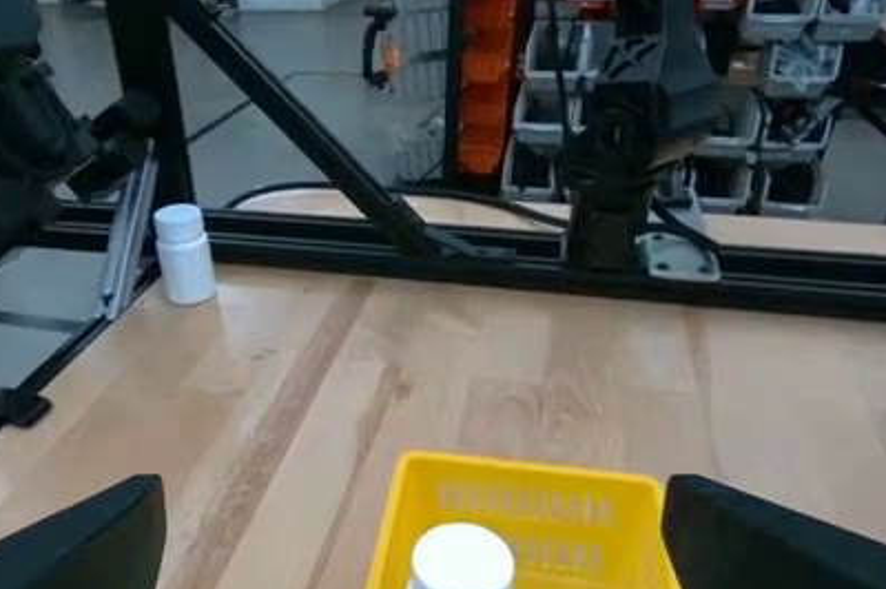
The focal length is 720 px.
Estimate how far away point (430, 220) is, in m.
0.675
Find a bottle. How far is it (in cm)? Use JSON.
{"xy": [184, 255], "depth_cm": 55.0}
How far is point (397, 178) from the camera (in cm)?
272.9
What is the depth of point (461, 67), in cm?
239.1
